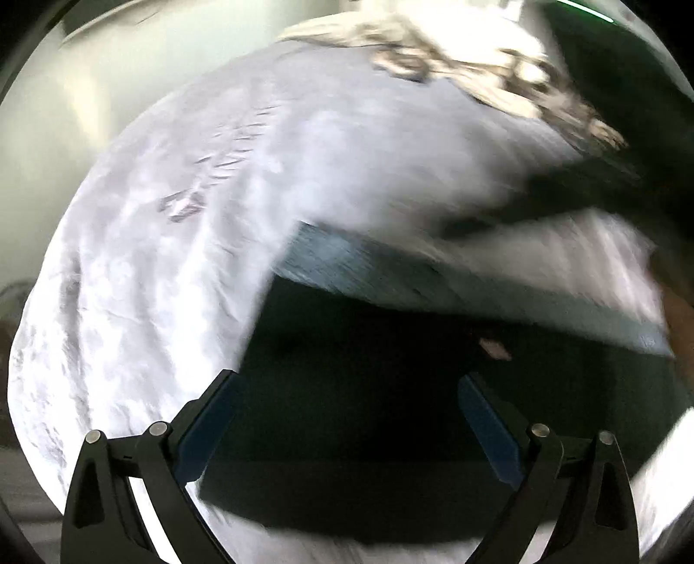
I'd like to know the distance between the surface at 288,297 and the surface at 517,385.
=> 156 millimeters
What depth does the camera see the surface at 518,434 at?
=> 61 millimeters
Which of the surface at 386,152 and the surface at 198,372 is at the greater distance from the camera?
=> the surface at 386,152
Which is closer to the camera if you compare the surface at 276,78 and the surface at 517,385?
=> the surface at 517,385
What's the 3D distance the surface at 386,152 to the surface at 198,372?
=> 234 millimeters
Distance of the surface at 288,297 from the lens?
=> 155 millimeters
